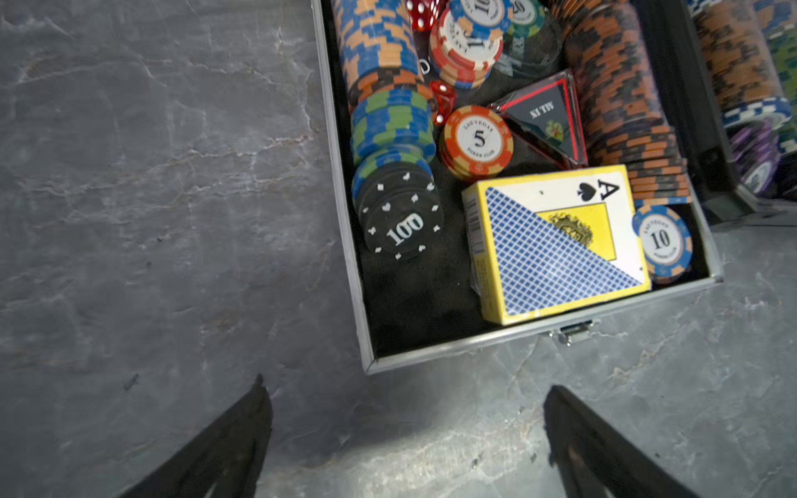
Question: Figure out whether the red die lies left or right of the hand.
Answer: Right

Question: Distance between end-effector fingertips and the card deck?
Answer: ~10.3 centimetres

Question: How much should the claw move across and up or down to aim at the black chip?
Answer: Right: 0.0 centimetres / up: 3.8 centimetres

Question: How far should the fingers shift up or down, in the wrist frame, to be in line with the red die?
Answer: Up: 8.7 centimetres

Question: If the hand keeps moving straight where it points, how far until the fingertips are level with the red die?
Answer: ~10.3 centimetres

Question: After a 4 centimetres push forward along its pointing axis, is the end effector still shy of the black chip? True or false?
Answer: True

